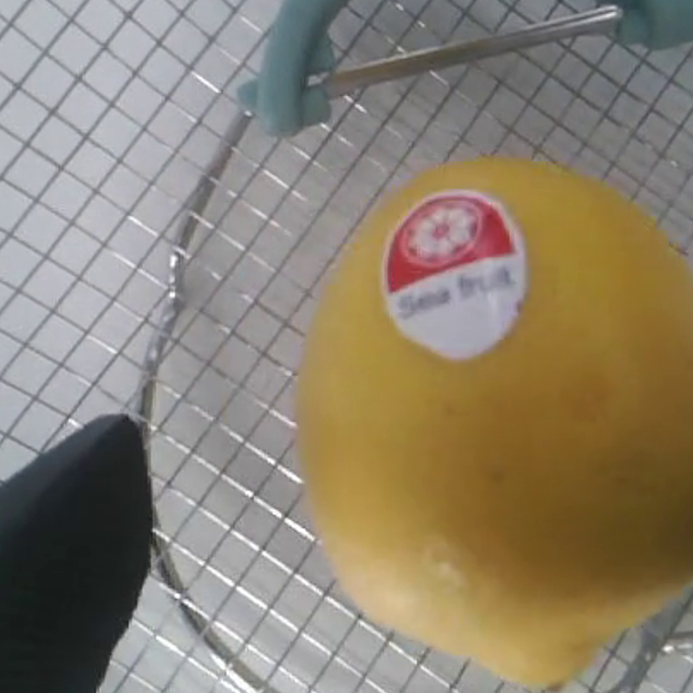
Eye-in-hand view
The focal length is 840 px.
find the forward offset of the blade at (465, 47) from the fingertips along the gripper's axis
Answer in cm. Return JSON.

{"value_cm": 4.6}

